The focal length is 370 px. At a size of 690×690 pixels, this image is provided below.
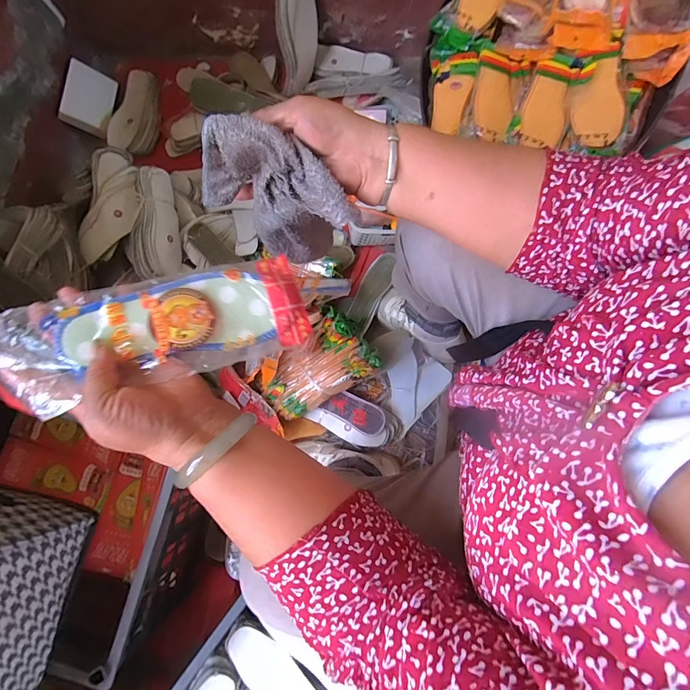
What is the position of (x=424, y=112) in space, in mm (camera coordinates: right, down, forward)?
(134, -392, 611)

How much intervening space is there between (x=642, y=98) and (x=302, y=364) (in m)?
0.676

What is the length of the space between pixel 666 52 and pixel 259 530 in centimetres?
78.0

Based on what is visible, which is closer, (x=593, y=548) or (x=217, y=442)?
(x=593, y=548)

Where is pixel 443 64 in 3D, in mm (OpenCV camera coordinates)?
(162, -463, 598)

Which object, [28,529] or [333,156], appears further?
[28,529]

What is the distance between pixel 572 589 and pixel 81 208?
3.296 feet

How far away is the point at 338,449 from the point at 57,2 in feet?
4.153

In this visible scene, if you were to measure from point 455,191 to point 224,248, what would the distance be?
617 mm

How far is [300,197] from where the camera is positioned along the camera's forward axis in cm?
32.3

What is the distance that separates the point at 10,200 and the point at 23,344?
80.8 centimetres

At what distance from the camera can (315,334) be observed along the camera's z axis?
2.234 ft

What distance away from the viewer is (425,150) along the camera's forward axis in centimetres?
29.5

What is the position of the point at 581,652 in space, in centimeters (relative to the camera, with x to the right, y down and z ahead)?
(10.4, 13.5, 16.4)

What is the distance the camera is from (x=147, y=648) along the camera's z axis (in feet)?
2.286

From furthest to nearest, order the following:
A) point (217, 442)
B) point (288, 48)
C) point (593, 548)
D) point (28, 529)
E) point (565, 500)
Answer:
point (288, 48) → point (28, 529) → point (217, 442) → point (565, 500) → point (593, 548)

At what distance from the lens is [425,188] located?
11.92 inches

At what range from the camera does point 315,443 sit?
0.761 meters

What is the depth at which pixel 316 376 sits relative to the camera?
27.71 inches

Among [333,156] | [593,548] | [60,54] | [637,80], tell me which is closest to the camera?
[593,548]

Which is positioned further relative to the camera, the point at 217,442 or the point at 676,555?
the point at 217,442

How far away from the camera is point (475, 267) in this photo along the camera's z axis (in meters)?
0.381

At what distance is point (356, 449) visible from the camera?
0.764 meters
